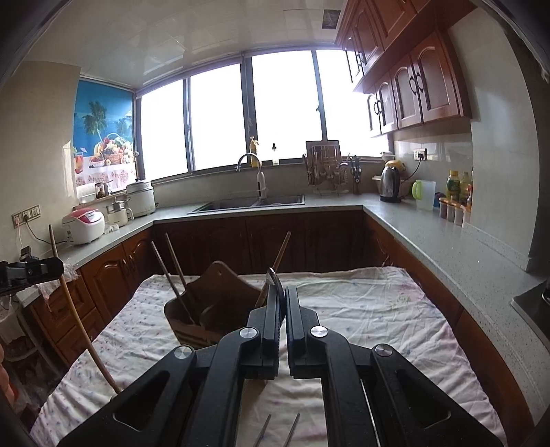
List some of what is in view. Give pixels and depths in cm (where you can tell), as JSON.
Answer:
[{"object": "metal utensil", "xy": [273, 275]}, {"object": "grey counter", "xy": [447, 248], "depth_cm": 52.2}, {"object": "holder", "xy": [220, 299], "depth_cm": 29.7}]

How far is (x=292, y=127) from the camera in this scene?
1754 millimetres

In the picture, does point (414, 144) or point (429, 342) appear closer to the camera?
point (429, 342)

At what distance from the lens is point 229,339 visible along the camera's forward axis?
0.074m

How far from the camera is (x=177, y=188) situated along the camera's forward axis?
1.876m

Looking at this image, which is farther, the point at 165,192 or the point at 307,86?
the point at 165,192

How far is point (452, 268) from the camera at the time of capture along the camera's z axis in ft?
1.352

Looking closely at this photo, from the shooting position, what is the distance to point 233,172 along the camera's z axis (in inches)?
69.19

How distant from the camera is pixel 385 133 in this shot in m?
1.239

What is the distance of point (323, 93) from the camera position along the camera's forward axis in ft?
5.312

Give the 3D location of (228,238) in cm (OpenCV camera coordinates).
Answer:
(-32.8, 1.8, 134.5)

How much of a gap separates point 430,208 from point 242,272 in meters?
1.260

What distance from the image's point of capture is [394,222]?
81.0cm

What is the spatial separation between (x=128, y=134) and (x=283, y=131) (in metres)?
1.706

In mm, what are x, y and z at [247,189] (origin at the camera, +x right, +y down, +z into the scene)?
(-275, -399, 1785)

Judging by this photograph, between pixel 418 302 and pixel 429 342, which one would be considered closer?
pixel 429 342

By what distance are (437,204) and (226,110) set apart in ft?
6.363

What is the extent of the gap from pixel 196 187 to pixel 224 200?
0.365 m
